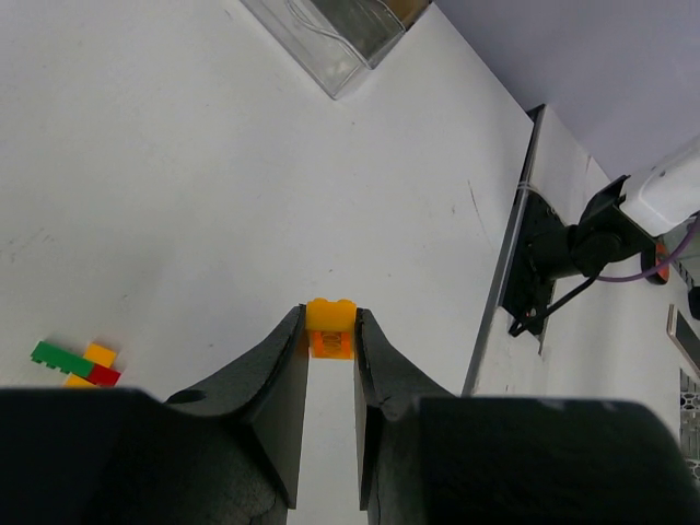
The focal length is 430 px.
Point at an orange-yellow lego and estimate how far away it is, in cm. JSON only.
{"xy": [329, 319], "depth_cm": 13.4}
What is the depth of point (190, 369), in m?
0.299
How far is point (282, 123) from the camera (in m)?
0.391
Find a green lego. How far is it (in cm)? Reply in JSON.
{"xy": [47, 354], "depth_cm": 24.2}
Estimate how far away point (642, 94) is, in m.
0.619
